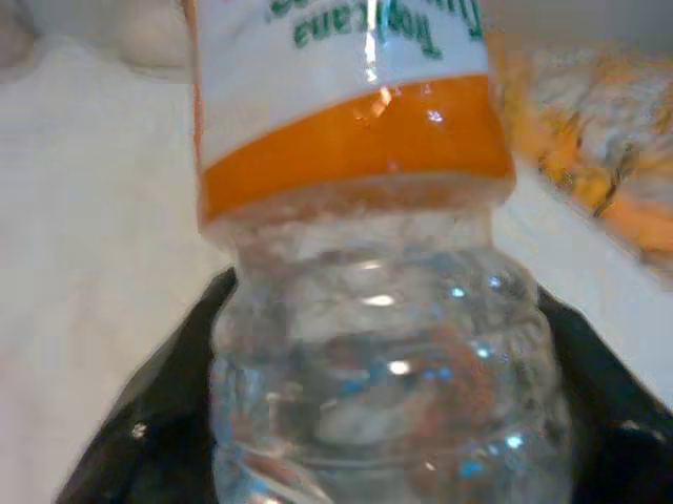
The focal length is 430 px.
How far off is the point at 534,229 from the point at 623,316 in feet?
0.380

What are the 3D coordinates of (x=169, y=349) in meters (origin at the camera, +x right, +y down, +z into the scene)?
(-0.027, 0.015, 0.068)

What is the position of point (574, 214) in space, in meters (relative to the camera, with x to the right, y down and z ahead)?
(0.235, -0.038, 0.433)

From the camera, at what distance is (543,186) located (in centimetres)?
47.8

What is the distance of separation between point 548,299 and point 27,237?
1.356ft

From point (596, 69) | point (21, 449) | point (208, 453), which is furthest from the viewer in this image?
point (596, 69)

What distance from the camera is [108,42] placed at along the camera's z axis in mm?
904

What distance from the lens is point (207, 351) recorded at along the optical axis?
6.9 cm

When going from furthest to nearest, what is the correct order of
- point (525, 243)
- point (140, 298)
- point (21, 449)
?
point (525, 243)
point (140, 298)
point (21, 449)

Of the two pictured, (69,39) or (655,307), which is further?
(69,39)

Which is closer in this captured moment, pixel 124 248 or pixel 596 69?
pixel 124 248

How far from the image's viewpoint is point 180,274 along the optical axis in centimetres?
33.2

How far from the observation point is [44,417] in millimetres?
233

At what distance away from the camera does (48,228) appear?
14.69 inches

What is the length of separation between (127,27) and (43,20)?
27.0cm

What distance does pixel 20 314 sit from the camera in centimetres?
29.1

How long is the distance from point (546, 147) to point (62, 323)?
1.784 feet

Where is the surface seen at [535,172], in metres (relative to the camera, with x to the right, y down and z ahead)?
(0.229, -0.094, 0.506)

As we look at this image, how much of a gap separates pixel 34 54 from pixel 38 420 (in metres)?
0.867

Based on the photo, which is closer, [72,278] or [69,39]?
[72,278]

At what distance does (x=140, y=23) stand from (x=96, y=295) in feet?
2.340

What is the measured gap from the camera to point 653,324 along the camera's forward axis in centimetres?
31.5

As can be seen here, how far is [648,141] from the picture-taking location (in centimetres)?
56.7
